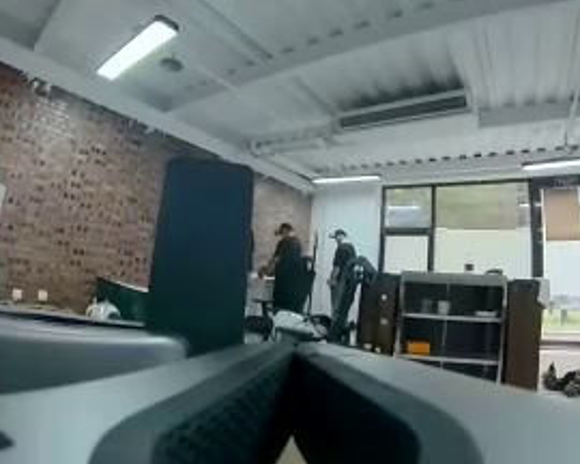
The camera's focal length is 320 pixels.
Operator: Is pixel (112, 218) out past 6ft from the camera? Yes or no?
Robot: yes
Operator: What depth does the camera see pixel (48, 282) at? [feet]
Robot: 9.6
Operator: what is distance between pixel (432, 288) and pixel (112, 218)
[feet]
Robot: 10.8
